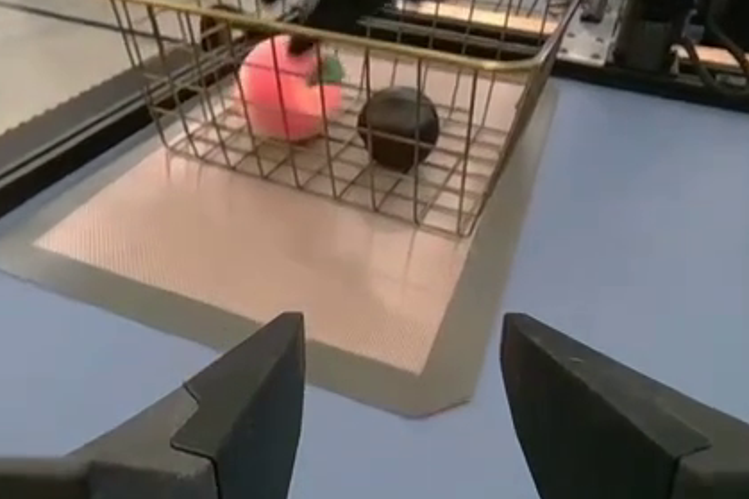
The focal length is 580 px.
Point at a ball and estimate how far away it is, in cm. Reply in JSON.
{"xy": [399, 122], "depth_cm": 39.0}
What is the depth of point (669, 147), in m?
0.47
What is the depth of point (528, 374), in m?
0.09
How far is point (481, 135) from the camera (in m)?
0.48
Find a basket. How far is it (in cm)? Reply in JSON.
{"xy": [503, 29], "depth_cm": 65.0}
